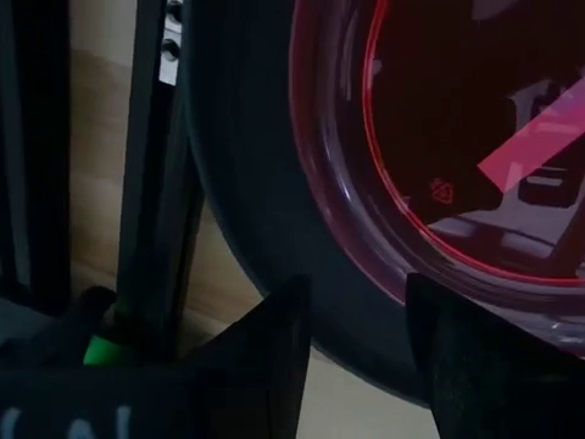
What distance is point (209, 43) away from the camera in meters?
0.105

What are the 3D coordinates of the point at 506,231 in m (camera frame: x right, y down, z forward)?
(0.067, 0.004, 0.118)

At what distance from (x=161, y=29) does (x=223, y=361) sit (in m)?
0.091

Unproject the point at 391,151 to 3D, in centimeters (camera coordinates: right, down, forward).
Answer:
(3.0, -2.0, 11.7)

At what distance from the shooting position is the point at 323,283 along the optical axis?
0.135m

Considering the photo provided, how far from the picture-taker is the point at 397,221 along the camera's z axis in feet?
0.413

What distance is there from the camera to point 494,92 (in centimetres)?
10.2

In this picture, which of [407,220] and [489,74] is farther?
[407,220]

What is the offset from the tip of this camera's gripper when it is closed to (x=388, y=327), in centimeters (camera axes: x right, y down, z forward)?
(1.4, 1.8, 2.9)

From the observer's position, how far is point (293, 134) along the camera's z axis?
4.70 inches

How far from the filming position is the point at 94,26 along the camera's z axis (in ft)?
0.423

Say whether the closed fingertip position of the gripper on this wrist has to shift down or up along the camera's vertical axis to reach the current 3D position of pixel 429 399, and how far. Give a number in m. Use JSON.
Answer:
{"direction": "down", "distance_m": 0.020}

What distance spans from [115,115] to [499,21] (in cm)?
12.2

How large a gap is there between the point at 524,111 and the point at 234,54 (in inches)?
3.16

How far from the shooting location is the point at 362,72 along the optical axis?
10.9 centimetres

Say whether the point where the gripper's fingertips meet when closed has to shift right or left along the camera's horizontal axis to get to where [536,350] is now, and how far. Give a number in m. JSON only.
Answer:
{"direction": "right", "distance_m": 0.020}

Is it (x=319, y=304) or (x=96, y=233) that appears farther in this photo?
(x=96, y=233)

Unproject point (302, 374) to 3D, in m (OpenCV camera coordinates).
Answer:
(0.003, 0.036, 0.092)

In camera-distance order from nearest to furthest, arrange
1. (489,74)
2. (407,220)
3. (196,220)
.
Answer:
(489,74) < (407,220) < (196,220)

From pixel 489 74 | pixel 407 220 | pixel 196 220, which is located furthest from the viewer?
pixel 196 220

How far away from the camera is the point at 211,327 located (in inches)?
7.24

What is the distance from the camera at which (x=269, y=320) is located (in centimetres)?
7.5

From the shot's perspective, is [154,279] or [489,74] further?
[154,279]

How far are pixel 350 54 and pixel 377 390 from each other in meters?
0.143

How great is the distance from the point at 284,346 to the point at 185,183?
0.081 metres

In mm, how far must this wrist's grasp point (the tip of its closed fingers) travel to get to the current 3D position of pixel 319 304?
30

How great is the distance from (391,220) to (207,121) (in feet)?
0.209
